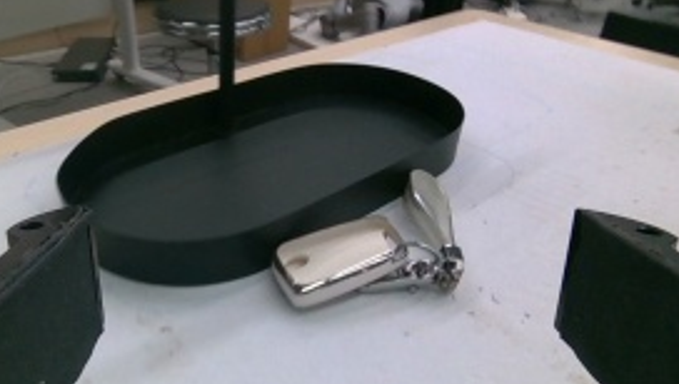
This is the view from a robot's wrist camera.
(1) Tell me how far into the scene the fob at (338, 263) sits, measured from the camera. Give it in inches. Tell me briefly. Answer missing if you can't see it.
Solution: The camera is 10.6 inches from the fob at (338, 263).
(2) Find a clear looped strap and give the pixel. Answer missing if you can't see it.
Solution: missing
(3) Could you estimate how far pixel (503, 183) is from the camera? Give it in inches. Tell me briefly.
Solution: I'd say 15.2 inches.
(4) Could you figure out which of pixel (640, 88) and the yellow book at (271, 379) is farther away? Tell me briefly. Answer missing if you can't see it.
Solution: missing
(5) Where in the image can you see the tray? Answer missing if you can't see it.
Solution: (158, 205)
